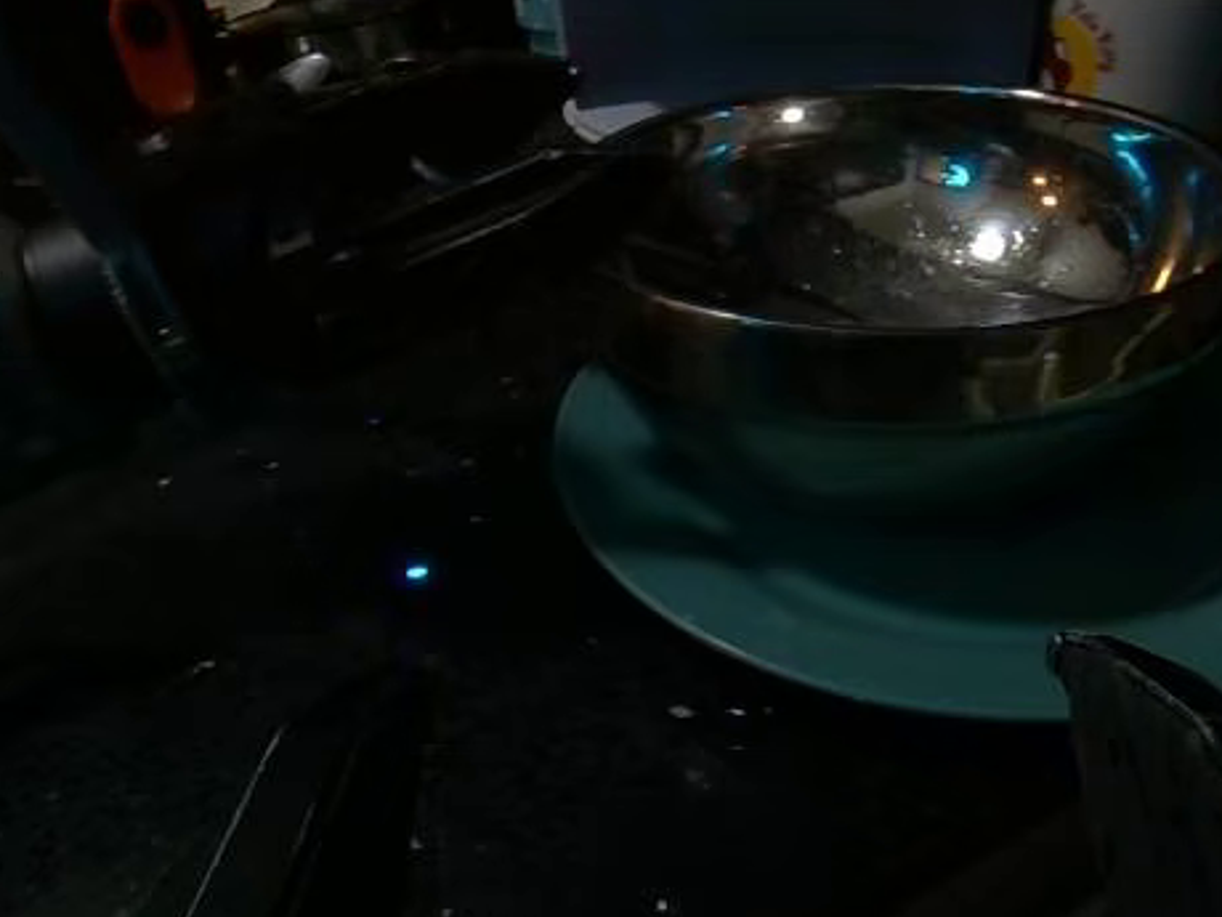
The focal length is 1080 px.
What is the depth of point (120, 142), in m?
0.204
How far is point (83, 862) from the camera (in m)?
0.215
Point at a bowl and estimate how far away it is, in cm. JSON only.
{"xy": [901, 293], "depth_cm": 29.3}
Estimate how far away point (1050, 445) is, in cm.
22.7
